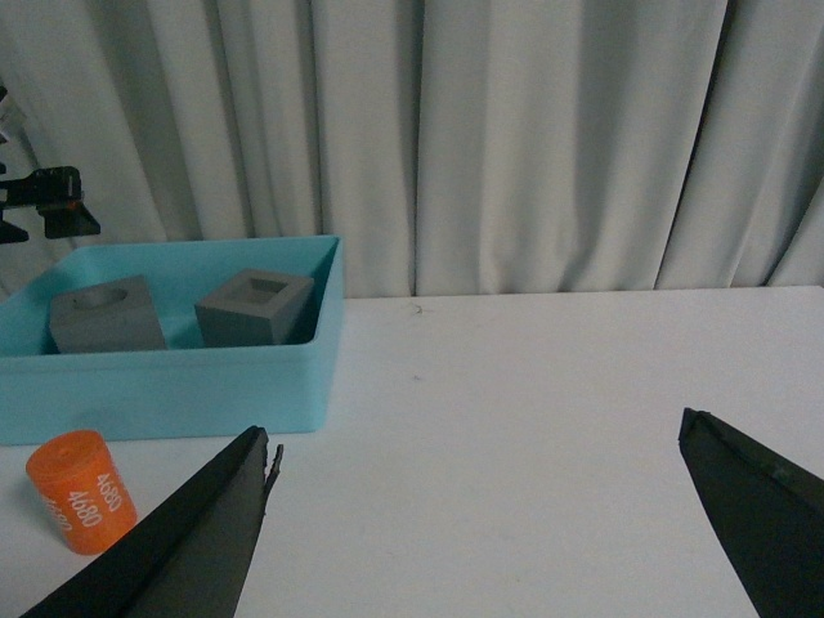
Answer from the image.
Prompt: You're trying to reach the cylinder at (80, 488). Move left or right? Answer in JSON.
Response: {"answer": "left"}

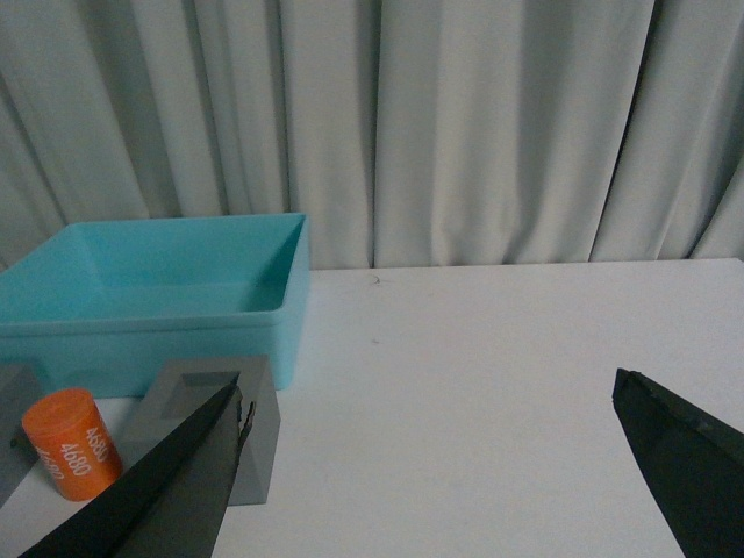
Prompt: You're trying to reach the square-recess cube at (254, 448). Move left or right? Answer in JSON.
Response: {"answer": "left"}

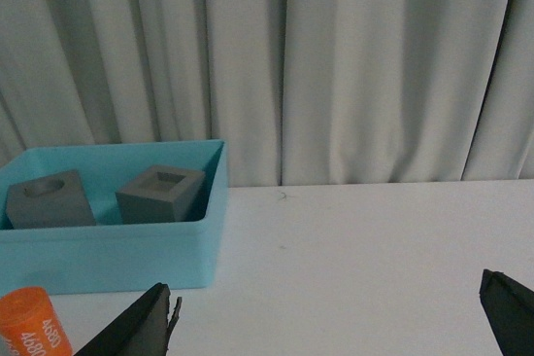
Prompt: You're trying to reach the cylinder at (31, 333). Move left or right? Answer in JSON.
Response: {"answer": "left"}

